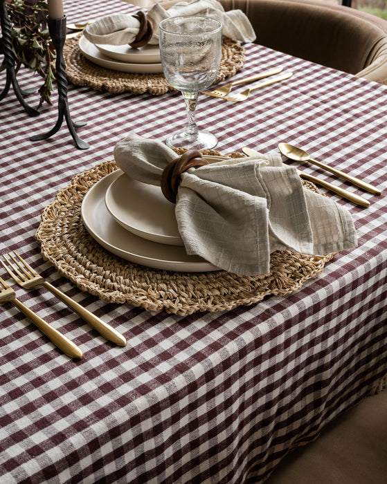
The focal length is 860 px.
depth margin the wrought iron candle holder seen at column 61, row 86 over the folded napkin seen at column 243, row 208 - 35.9 cm
more remote of the stemmed drinking glass and the round straw placemat seen at column 150, row 281 - the stemmed drinking glass
distance camera to the white dinner plate seen at column 129, row 239 - 106.5 cm
closer to viewer the spot at column 12, row 324 vs the spot at column 50, row 191 - the spot at column 12, row 324
distance from camera to the spot at column 172, row 180 - 105.9 cm
